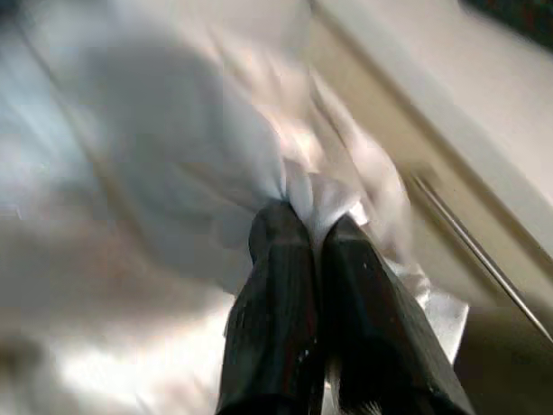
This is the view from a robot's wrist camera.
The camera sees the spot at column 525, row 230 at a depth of 33.3 cm.
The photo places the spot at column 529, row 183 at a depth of 31.4 cm.
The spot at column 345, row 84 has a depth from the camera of 44.3 cm.
